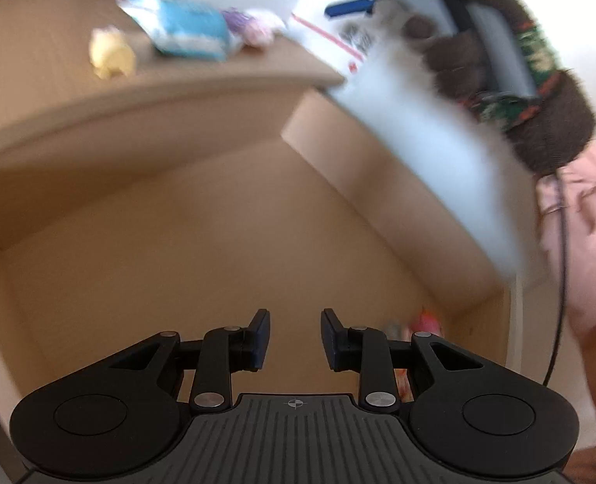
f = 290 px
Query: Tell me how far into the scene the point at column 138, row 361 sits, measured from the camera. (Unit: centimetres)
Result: 7.5cm
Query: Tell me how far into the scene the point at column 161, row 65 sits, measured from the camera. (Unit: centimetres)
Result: 16.9cm
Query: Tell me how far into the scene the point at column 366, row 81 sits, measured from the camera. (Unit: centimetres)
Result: 37.0cm
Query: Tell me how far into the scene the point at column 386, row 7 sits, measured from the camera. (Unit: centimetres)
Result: 28.6cm
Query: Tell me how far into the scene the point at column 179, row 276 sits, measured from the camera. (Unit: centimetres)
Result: 22.9cm
